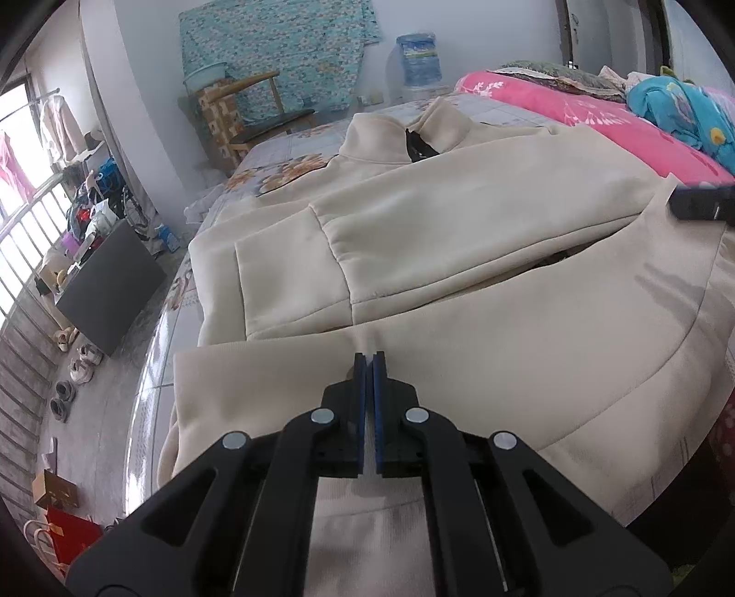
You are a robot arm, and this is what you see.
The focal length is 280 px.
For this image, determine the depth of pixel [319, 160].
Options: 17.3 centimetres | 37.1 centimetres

37.1 centimetres

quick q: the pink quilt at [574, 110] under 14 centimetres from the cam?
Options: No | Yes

No

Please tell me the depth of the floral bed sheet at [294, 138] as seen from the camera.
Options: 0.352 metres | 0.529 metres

0.529 metres

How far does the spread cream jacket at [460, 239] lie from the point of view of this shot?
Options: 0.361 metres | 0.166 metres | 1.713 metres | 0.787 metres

0.166 metres

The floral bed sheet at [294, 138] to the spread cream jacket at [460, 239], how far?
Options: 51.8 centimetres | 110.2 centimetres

51.8 centimetres

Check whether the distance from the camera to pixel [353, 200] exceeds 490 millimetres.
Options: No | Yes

No

